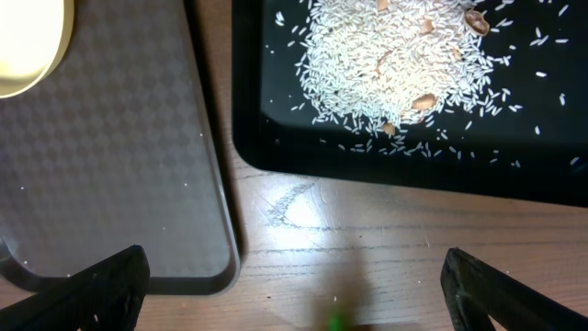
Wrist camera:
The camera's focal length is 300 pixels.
<question>What's the depth of the surface at (280, 274) in this frame? Tell me briefly.</question>
<answer>About 301mm.</answer>
<question>camera to the surface at (147, 186) distance pls
Answer in a sentence.</question>
<answer>That's 284mm.</answer>
<question>Order the surface at (466, 122) and the surface at (406, 301) by distance to the camera: which is closest? Answer in a sentence.</question>
<answer>I'd say the surface at (466, 122).</answer>
